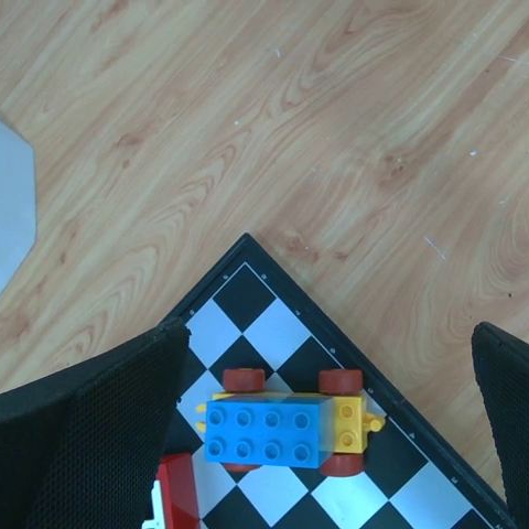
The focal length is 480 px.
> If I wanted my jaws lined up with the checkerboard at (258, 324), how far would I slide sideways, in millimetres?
left by 51 mm
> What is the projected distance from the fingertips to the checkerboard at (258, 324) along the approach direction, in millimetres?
99 mm
